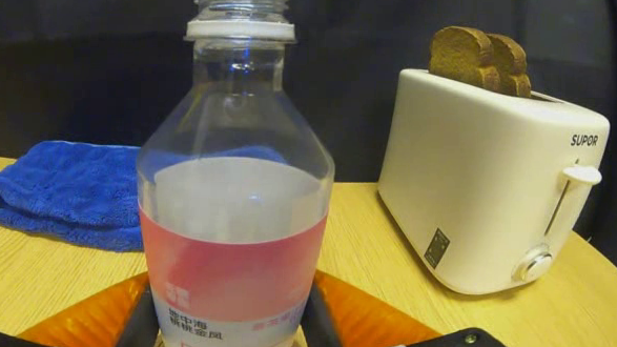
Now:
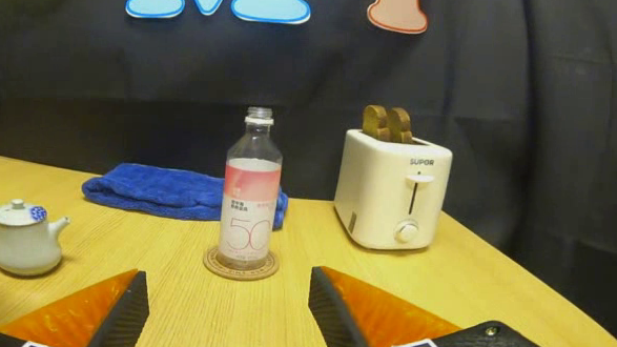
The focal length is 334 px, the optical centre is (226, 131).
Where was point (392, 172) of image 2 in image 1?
[536, 161]
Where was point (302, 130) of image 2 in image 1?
[327, 74]
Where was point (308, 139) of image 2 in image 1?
[339, 87]
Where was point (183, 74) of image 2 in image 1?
out of view
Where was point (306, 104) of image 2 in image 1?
[325, 29]
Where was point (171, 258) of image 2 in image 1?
out of view
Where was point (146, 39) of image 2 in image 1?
out of view
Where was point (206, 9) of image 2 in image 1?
out of view
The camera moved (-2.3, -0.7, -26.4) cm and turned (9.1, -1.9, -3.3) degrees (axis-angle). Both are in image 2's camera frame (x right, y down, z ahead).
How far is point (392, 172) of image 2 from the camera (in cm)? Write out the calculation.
Match in image 1: (536, 161)
Lens distortion: too large to triangulate
Depth ≈ 38.3 cm
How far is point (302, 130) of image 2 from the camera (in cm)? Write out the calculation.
Match in image 1: (327, 74)
Lens distortion: too large to triangulate
Depth ≈ 63.6 cm
